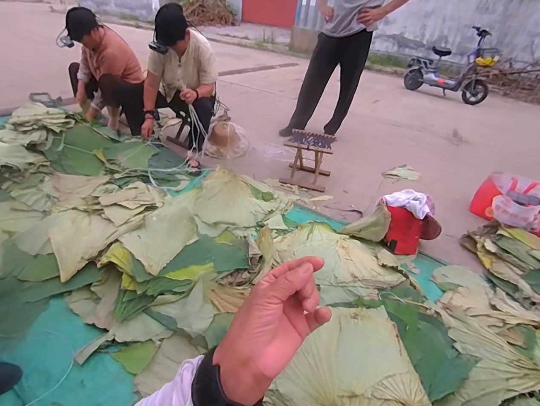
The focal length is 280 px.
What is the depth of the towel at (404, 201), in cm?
140.5
